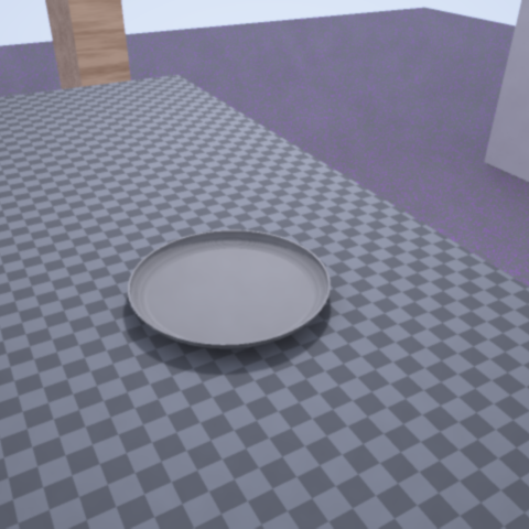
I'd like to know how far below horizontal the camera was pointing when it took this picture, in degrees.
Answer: 33
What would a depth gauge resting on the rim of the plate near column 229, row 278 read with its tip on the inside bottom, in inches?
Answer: 0.4
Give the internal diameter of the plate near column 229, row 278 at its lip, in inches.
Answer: 5.3
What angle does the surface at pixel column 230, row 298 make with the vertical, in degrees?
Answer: 90
